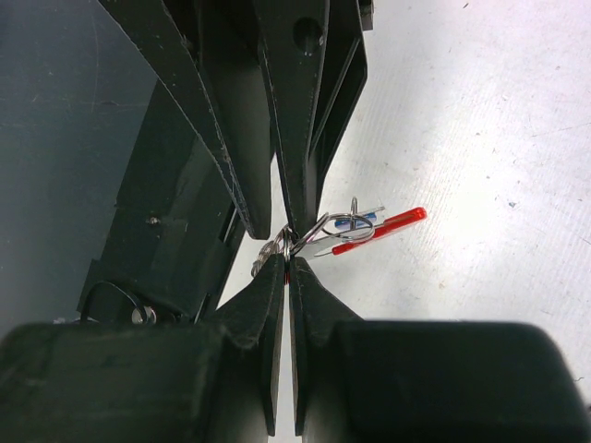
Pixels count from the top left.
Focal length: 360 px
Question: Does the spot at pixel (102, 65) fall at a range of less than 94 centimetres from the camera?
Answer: Yes

